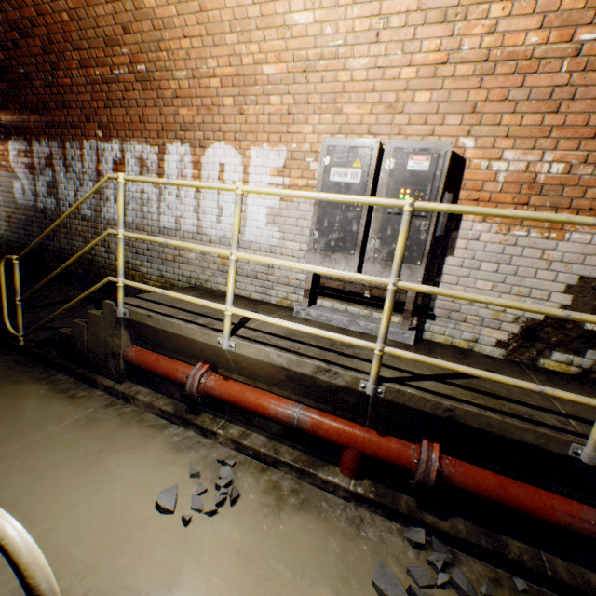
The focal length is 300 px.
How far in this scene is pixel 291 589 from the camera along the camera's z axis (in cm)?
168

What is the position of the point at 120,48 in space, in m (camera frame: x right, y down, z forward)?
(-2.22, -3.11, 3.72)

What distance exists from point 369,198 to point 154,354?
100 inches

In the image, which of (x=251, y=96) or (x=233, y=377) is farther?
(x=251, y=96)

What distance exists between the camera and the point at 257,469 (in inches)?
97.2

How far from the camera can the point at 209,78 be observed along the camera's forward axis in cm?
351

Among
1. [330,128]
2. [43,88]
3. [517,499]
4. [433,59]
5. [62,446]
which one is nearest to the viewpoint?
[517,499]

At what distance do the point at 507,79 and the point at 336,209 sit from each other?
1762 mm

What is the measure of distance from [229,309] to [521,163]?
2906 millimetres

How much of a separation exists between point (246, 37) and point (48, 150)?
163 inches

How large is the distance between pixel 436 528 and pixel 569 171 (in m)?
3.07

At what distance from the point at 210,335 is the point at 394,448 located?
1.72 m

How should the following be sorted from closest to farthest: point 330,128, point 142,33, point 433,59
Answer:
point 433,59 → point 330,128 → point 142,33

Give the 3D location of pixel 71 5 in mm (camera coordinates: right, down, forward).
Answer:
(-2714, -3505, 3566)

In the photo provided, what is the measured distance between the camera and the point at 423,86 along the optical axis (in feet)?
9.11

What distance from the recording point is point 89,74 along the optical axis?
162 inches

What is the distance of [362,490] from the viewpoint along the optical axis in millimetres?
2256

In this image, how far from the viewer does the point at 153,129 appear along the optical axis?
4.11 metres

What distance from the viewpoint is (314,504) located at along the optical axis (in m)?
2.23

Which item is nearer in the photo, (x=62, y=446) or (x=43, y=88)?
(x=62, y=446)

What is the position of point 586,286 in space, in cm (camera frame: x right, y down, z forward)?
(260, -11, 269)

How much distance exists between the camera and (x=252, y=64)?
325 cm

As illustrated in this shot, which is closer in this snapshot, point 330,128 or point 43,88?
point 330,128
